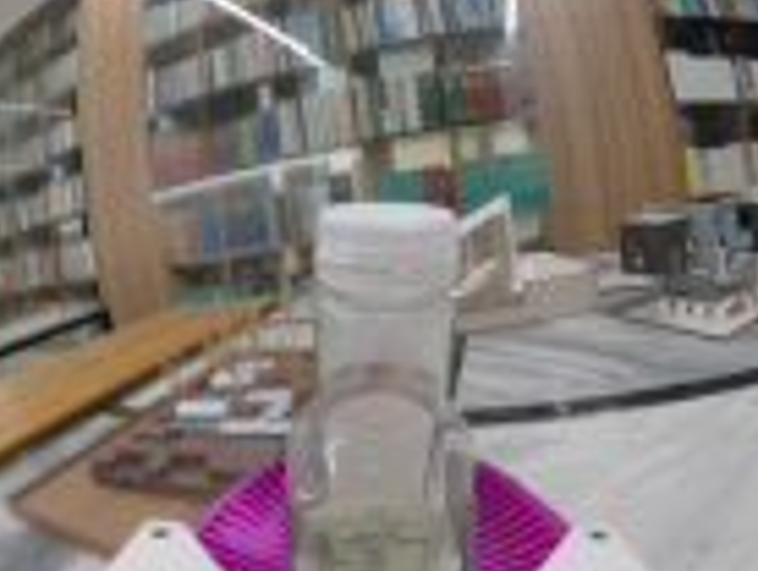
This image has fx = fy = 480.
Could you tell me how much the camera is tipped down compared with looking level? Around 10°
